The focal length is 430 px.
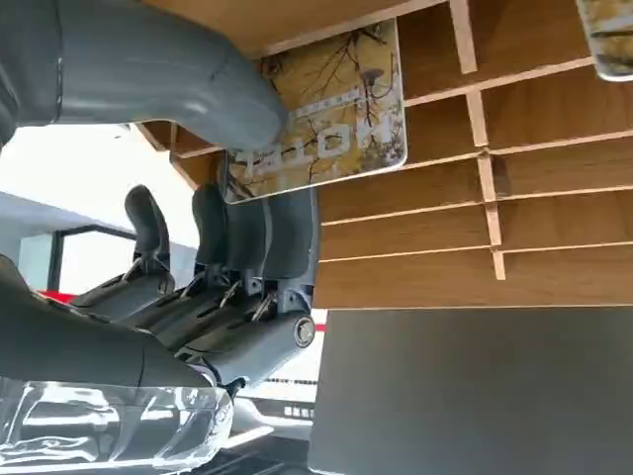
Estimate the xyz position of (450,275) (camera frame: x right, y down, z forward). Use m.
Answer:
(0.061, 0.017, 0.202)

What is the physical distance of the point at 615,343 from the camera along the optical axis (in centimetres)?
25.2

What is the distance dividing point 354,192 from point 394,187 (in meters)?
0.016

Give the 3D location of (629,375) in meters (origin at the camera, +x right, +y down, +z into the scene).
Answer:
(0.165, 0.074, 0.241)

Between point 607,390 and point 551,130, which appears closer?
point 551,130

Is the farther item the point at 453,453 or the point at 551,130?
the point at 453,453

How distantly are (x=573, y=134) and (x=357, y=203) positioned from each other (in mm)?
74

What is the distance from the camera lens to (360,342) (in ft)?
0.983

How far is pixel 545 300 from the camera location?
18.5cm

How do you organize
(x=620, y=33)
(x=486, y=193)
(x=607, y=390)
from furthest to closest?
(x=607, y=390), (x=486, y=193), (x=620, y=33)

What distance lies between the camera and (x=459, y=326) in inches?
11.22

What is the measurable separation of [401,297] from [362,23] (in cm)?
13.1

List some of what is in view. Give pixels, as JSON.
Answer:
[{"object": "card", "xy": [321, 118]}]

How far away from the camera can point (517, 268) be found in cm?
19.3

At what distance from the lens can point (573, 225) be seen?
165 millimetres

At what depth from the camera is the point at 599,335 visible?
0.256m

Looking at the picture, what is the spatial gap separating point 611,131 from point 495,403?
0.598ft

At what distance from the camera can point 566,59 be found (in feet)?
0.356
